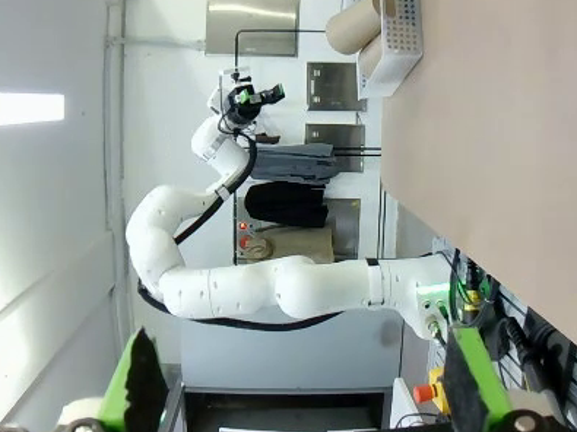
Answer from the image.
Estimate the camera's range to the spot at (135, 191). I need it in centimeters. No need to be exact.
427
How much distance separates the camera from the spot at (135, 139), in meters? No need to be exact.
4.20
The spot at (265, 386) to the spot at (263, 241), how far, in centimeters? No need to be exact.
119
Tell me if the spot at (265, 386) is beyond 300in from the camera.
no
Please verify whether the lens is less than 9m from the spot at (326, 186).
yes
